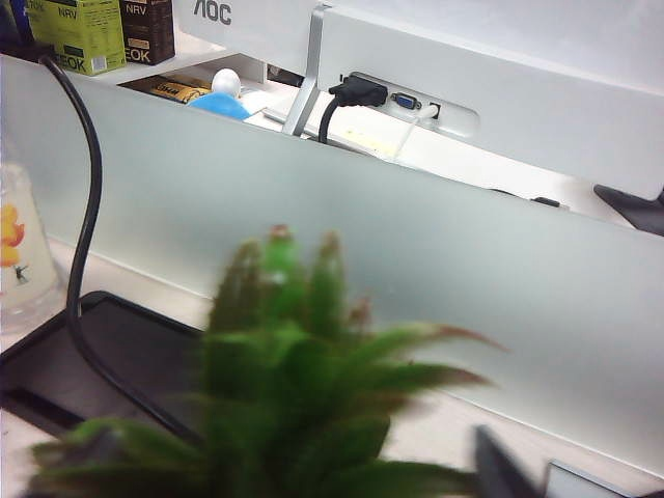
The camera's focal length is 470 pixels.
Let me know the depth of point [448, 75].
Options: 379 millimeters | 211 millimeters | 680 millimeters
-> 379 millimeters
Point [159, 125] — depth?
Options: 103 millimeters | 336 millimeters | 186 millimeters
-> 336 millimeters
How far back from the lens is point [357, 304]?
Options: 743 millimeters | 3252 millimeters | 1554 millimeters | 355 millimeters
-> 355 millimeters
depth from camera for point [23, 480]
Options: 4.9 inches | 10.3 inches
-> 10.3 inches
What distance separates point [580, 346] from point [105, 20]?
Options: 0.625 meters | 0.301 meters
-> 0.625 meters
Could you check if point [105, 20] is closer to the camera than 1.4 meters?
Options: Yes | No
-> Yes
